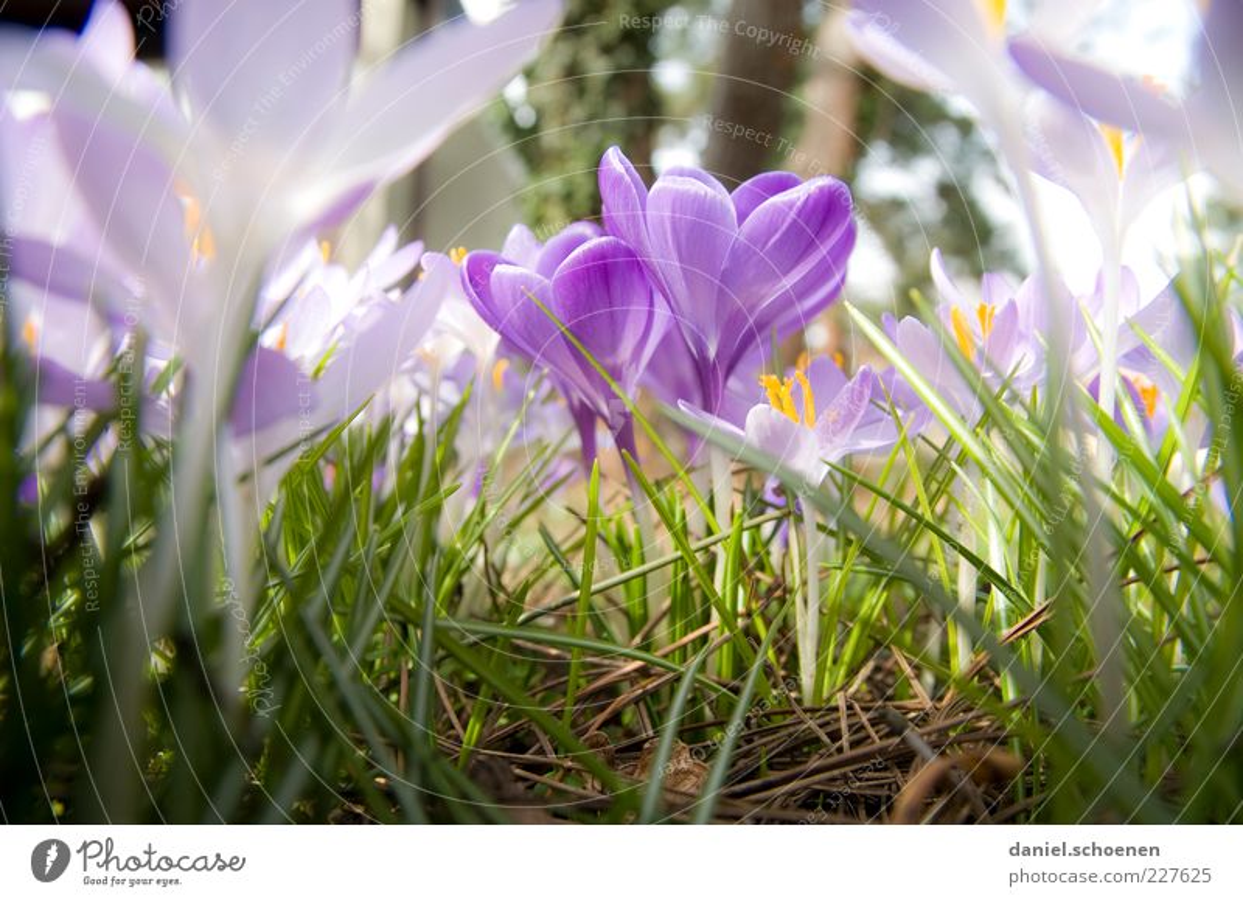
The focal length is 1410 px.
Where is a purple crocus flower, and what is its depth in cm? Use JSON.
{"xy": [731, 257], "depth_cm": 25.1}
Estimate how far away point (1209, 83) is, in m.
0.254
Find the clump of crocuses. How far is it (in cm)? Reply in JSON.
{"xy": [665, 285], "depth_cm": 25.4}
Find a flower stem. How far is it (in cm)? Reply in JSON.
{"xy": [810, 608], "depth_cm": 25.4}
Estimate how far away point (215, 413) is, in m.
0.228
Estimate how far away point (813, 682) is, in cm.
25.8
